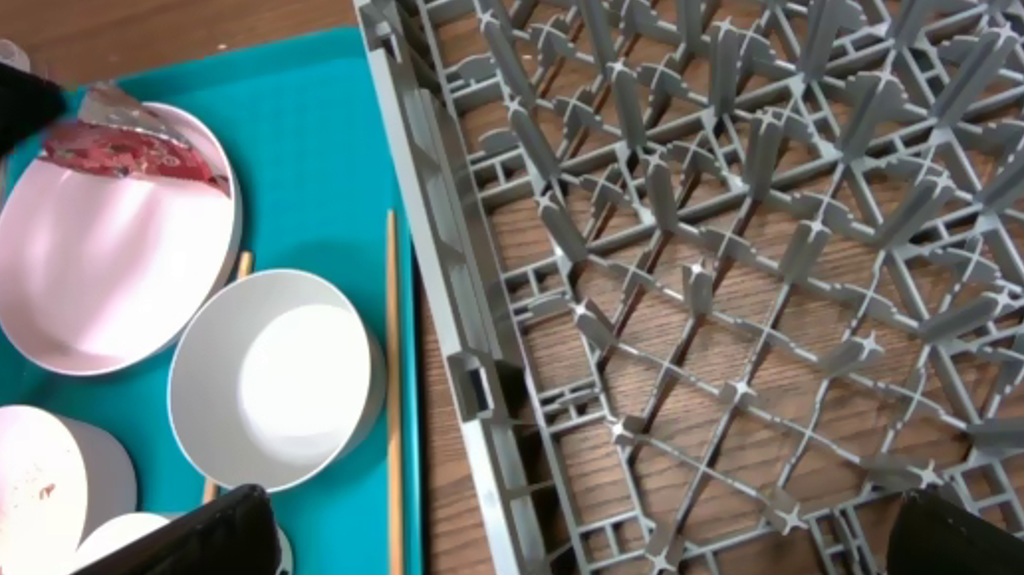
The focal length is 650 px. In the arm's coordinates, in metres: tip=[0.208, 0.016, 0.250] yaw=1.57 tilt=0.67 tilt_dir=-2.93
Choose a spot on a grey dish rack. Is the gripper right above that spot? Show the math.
Grey dish rack: pixel (846, 230)
Where the gripper would land: (660, 457)
Gap right in the image: about 0.102 m
Gap up in the image: about 0.119 m
Image right, in the arm's axes = (cos(yaw), sin(yaw)) = (cos(1.57), sin(1.57)) = (0.001, 1.000)
Image up, in the arm's axes = (-sin(yaw), cos(yaw)) = (-1.000, 0.001)
Move = gap right * image right + gap up * image up = 0.102 * (0.001, 1.000) + 0.119 * (-1.000, 0.001) = (-0.119, 0.102) m
Target = tip + move = (0.208, 0.016) + (-0.119, 0.102) = (0.089, 0.118) m
Length of the move = sqrt((-0.119)^2 + 0.102^2) = 0.157 m
Lined up (within 0.02 m)? 0.157 >= 0.02, so no
